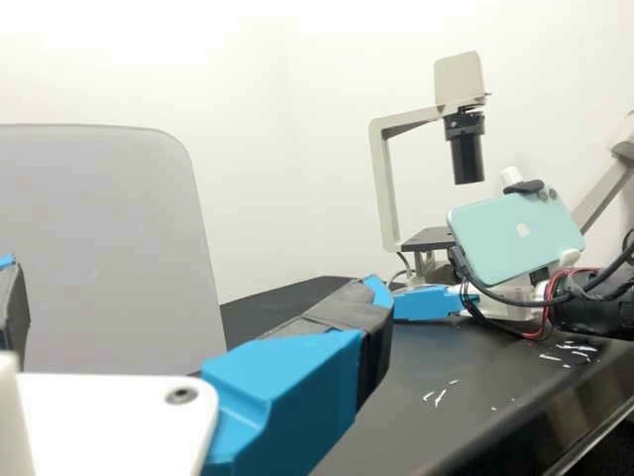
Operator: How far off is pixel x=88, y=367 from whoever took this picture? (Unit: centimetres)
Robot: 37.7
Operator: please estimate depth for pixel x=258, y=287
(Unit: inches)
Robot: 46.2
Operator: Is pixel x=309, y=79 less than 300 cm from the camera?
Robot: Yes
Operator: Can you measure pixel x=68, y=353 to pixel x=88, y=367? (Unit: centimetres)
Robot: 2.0
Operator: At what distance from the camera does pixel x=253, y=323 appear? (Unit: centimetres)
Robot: 87.7
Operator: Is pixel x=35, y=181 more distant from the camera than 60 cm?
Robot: No
